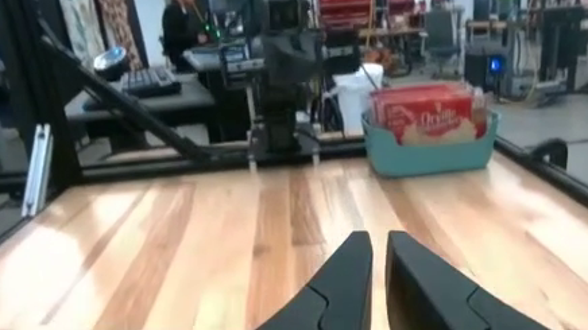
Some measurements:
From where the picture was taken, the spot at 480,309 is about 6cm away.
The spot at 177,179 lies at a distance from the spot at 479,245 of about 49cm.
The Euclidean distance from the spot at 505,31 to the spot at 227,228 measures 480cm.
